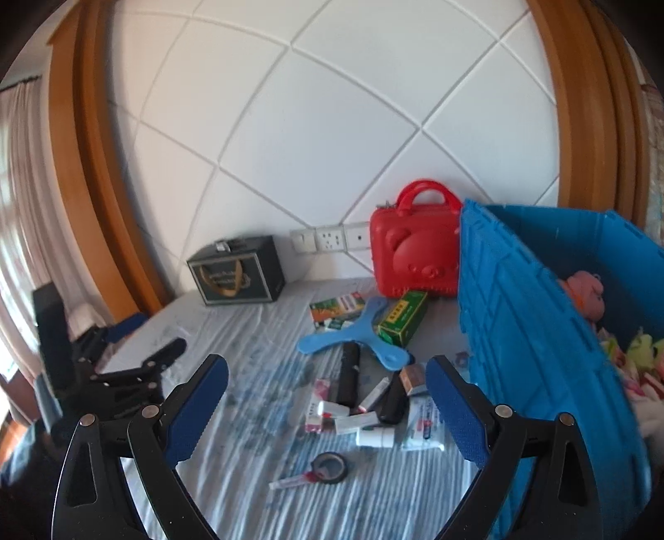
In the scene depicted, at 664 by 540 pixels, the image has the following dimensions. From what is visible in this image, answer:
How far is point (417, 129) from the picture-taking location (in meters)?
0.544

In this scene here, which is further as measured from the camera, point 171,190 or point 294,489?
point 171,190

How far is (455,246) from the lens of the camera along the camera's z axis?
0.524 m

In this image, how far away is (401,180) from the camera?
0.628m

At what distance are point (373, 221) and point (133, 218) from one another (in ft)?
2.834

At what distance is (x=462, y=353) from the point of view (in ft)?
1.424

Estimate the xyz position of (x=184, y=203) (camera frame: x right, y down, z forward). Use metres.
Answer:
(-0.488, -0.273, 0.753)

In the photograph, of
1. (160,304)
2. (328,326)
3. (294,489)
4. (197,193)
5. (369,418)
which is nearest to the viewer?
(294,489)

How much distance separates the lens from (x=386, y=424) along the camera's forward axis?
14.94 inches

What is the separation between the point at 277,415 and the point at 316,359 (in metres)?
0.157

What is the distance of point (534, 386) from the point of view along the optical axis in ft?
0.464

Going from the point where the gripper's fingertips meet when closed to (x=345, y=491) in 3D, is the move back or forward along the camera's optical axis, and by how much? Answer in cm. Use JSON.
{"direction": "forward", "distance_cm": 15.8}

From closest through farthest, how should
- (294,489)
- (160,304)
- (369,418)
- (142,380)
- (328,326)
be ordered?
1. (142,380)
2. (294,489)
3. (369,418)
4. (328,326)
5. (160,304)

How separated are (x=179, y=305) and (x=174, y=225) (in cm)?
30.1

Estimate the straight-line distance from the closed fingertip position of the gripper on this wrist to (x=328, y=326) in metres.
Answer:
0.477

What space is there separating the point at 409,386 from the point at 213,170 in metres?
0.770

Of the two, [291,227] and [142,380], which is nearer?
[142,380]

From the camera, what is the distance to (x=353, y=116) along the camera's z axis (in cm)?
55.6

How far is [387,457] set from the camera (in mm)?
326

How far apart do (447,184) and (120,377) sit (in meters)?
0.759

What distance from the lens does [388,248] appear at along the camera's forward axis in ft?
1.900

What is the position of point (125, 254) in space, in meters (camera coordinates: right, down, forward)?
(-0.777, -0.112, 0.761)

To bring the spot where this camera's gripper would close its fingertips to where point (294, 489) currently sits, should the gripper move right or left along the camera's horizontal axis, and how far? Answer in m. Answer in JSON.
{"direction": "left", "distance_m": 0.051}

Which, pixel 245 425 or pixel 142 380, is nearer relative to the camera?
pixel 142 380

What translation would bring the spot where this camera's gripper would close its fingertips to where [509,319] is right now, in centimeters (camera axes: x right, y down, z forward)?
(18.2, 0.0, 7.8)

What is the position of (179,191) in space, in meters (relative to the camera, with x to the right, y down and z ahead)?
(-0.503, -0.312, 0.731)

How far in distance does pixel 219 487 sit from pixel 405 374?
0.382 m
